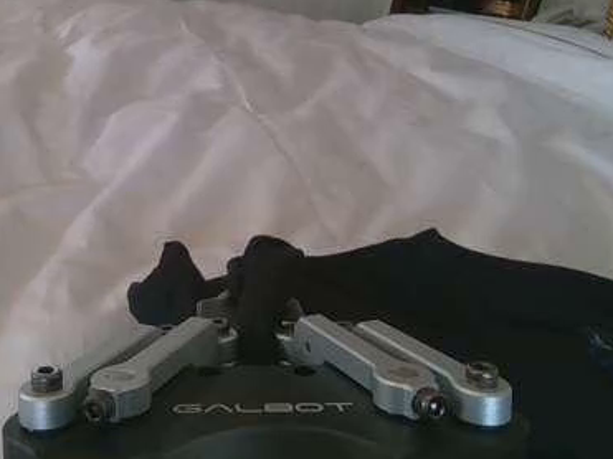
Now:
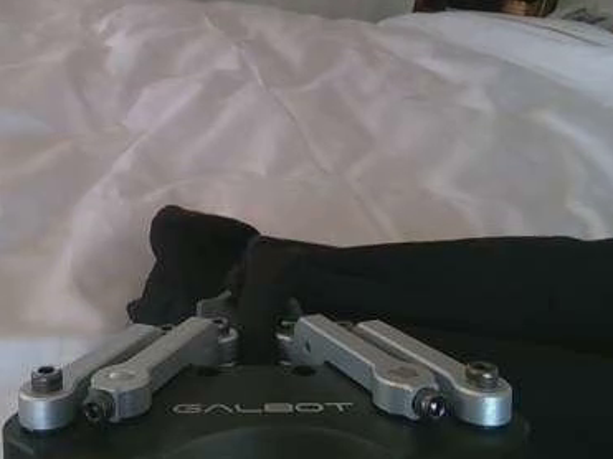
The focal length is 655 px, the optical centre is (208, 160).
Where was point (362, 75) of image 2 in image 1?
[359, 92]
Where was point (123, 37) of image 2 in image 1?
[87, 44]
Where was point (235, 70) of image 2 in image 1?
[216, 89]
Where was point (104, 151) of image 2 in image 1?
[55, 210]
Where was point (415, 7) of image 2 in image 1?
[394, 5]
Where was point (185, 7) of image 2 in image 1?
[159, 7]
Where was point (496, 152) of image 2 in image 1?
[526, 198]
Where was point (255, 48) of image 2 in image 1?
[237, 59]
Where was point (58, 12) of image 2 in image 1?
[15, 12]
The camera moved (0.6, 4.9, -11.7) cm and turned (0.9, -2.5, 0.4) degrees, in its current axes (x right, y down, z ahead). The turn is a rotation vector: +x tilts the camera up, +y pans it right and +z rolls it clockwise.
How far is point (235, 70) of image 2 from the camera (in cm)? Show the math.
Same point in image 1: (216, 89)
Lens distortion: small
Corrected for the turn = (216, 89) rotated by (-0.9, 2.5, -0.4) degrees = (244, 99)
Parallax in y = 99 - 70 = 29 px
Pixels from centre = 99 - 160 = -61 px
Depth = (focal length * move down - pixels from centre * move ahead) / parallax = (655 * 4.9 - (-61) * (-11.7)) / 29 = (3209.5 - 713.7) / 29 = 2495.8 / 29 = 86.1 cm
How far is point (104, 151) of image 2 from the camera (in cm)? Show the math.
Same point in image 1: (55, 210)
Lens distortion: small
Corrected for the turn = (55, 210) rotated by (-0.9, 2.5, -0.4) degrees = (85, 221)
Parallax in y = 221 - 151 = 70 px
Pixels from centre = 221 - 160 = 61 px
Depth = (focal length * move down - pixels from centre * move ahead) / parallax = (655 * 4.9 - 61 * (-11.7)) / 70 = (3209.5 - (-713.7)) / 70 = 3923.2 / 70 = 56.0 cm
